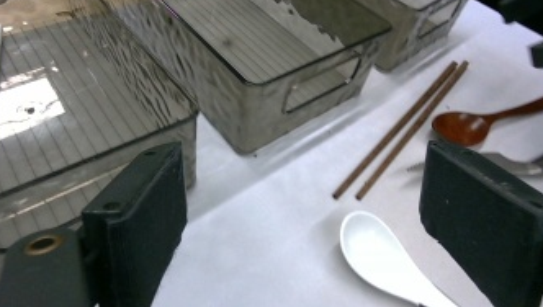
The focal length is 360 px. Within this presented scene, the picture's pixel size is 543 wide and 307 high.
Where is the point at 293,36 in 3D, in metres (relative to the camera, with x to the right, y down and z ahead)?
(0.025, -0.130, 0.390)

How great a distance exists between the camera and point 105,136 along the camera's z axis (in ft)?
0.896

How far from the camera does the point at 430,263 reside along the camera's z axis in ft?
0.822

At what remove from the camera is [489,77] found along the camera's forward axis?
1.318 feet

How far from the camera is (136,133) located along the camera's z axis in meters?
0.279

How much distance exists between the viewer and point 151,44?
1.061 feet

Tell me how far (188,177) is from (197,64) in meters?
0.086

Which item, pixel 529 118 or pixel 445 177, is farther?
pixel 529 118

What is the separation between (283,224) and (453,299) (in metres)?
0.123

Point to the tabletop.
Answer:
[273, 213]

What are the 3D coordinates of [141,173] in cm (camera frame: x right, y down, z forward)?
(-2.9, 0.5, 8.1)

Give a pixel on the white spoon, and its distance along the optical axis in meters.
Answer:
(396, 265), 0.236 meters

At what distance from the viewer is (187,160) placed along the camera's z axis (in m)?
0.232

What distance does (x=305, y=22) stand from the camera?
36.8 cm

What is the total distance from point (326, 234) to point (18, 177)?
8.46 inches

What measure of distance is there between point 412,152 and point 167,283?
0.739 ft

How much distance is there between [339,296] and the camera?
22.8 cm

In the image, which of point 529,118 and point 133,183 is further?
point 529,118

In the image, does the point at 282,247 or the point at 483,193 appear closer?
the point at 483,193
